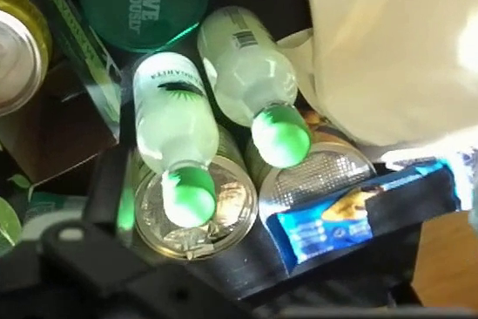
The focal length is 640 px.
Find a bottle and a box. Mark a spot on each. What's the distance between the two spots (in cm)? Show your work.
Bottle: pixel (249, 70), depth: about 35.0 cm
Box: pixel (10, 152), depth: about 34.2 cm
Gap across the image: about 13.6 cm
Depth gap = 35.0 - 34.2 = 0.8 cm
Distance = sqrt(gap across the image^2 + depth gap^2) = sqrt(13.6^2 + 0.8^2) = 13.6 cm
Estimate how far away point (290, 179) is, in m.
0.43
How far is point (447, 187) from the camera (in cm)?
43.1
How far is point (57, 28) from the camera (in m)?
0.33
